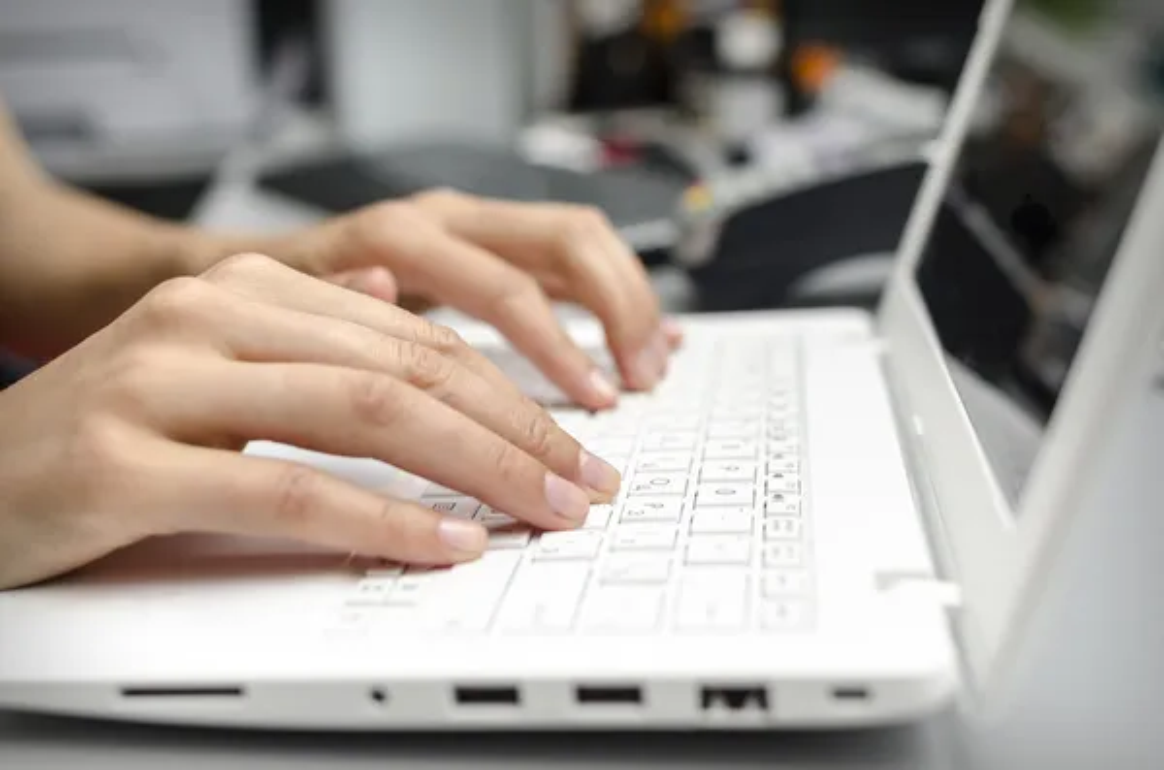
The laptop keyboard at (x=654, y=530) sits 44.2 cm from the camera.
